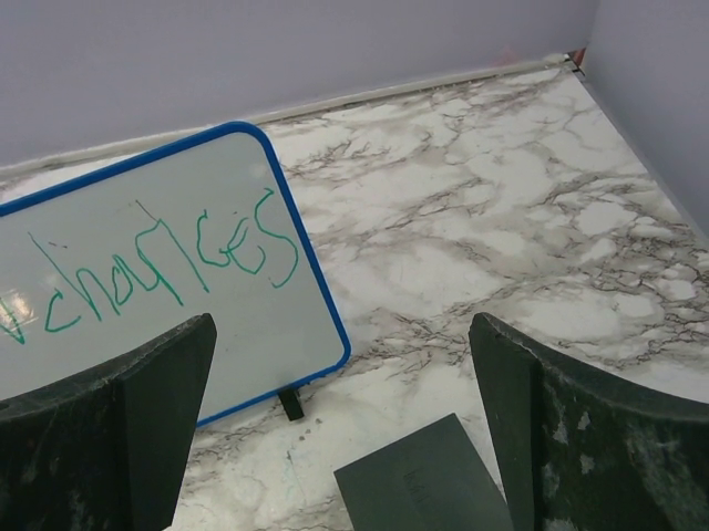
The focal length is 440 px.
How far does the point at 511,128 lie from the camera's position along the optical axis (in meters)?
0.54

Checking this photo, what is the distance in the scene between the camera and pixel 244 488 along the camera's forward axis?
338 millimetres

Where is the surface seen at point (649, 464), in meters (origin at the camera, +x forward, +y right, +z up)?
(0.061, 0.042, -0.028)

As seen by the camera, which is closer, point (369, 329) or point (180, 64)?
point (369, 329)

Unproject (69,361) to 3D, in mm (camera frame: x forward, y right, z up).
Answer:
(299, -201, -65)

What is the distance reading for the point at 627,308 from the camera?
0.38 m

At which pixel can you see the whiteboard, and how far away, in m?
(166,277), 0.290 m

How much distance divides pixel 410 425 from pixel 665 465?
0.31 m

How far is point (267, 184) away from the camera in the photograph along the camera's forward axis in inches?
11.04

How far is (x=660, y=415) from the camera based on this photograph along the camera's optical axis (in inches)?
2.37

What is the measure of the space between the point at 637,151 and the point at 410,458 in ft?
1.43

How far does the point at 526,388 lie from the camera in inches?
3.81

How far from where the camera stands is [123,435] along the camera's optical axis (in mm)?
86

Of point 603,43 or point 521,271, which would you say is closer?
point 521,271

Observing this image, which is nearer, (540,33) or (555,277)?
(555,277)

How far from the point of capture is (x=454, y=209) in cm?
47.3

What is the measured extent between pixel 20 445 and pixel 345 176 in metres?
0.49

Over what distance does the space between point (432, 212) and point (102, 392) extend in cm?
42.4
